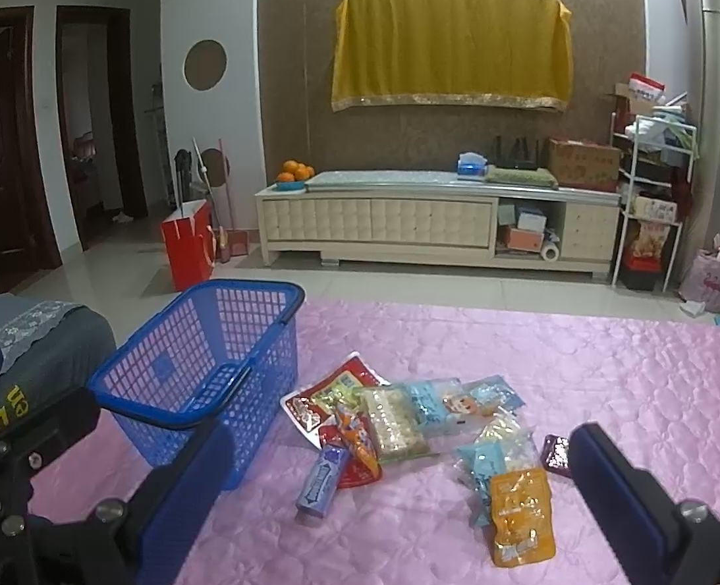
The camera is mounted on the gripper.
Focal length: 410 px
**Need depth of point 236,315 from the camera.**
0.56 meters

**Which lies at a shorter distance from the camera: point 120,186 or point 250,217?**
point 250,217

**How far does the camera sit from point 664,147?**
1.33 meters

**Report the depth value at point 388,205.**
1.80 meters

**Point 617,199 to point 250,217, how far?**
2.02 meters

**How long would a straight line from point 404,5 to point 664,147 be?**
1.39 meters

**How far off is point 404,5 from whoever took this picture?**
1.60 meters

